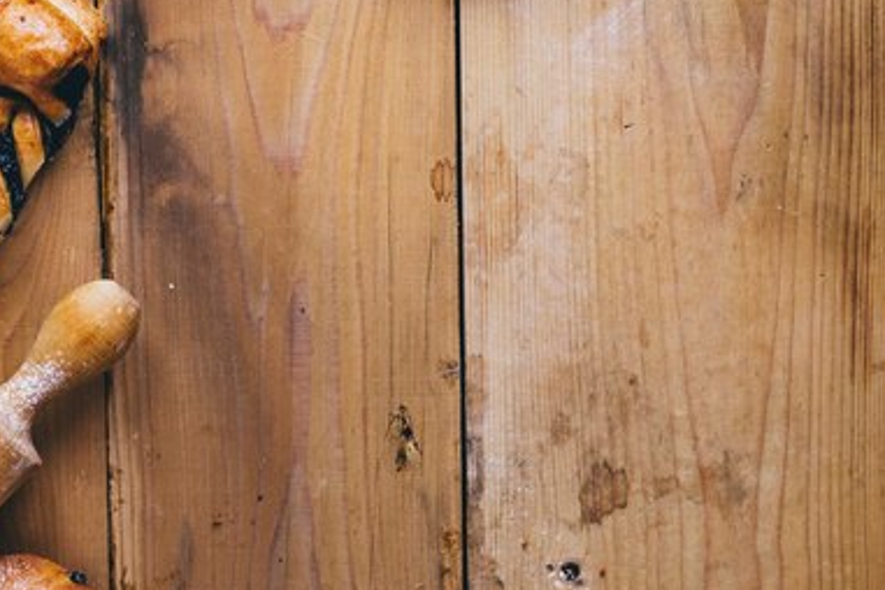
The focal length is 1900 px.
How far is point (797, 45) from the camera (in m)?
0.841
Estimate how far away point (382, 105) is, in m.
0.840
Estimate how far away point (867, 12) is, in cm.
84.2
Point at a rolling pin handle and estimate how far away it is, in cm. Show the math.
Position in the image: (75, 344)
Endpoints: (12, 407), (126, 291)
Size in pixels = sqrt((126 - 12)**2 + (407 - 291)**2) = 163 px
True size ~ 6.8 cm
Depth = focal length * true size / size in pixels = 1900 * 6.8 / 163 = 79.3 cm
